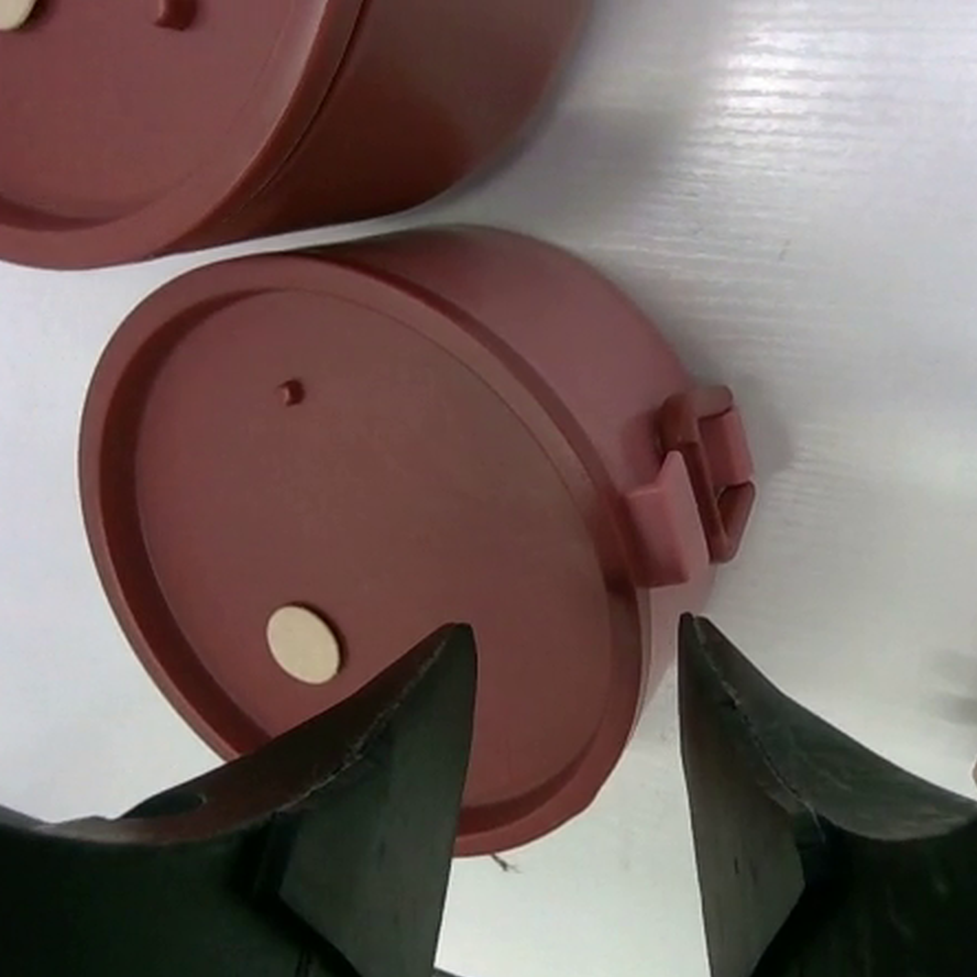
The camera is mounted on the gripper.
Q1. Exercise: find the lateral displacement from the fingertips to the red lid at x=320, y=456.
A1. 56 mm to the left

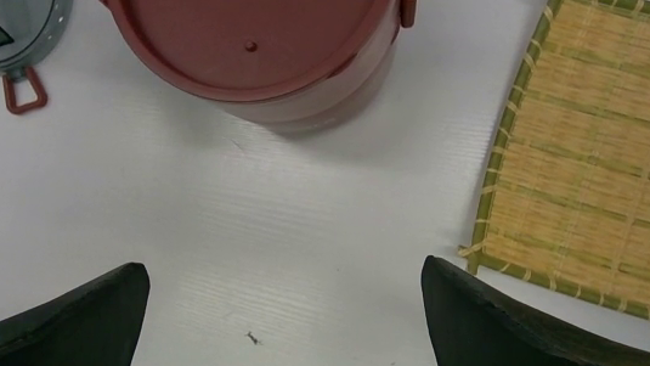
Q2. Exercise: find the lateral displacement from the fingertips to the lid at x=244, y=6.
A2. 21 mm to the left

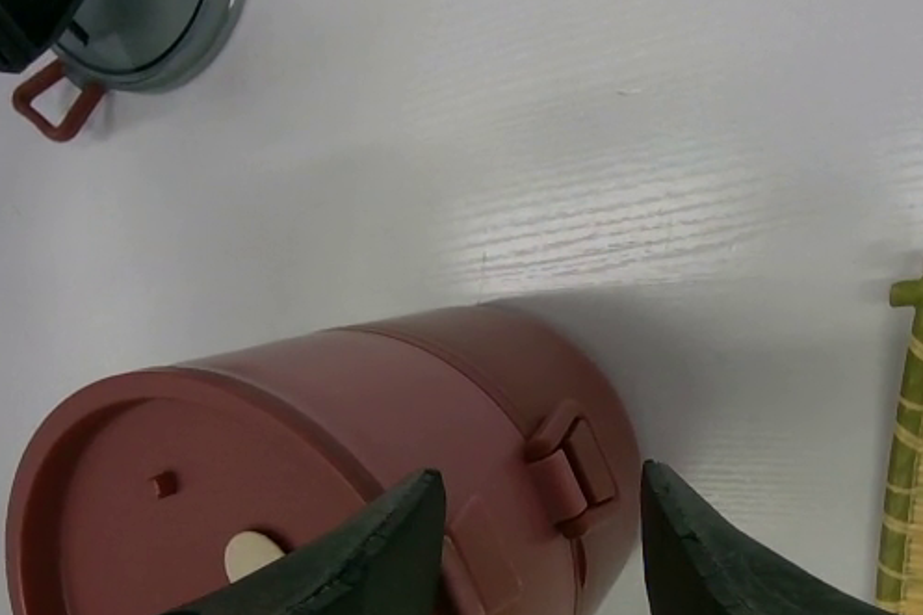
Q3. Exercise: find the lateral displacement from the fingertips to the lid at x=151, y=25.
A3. 186 mm to the left

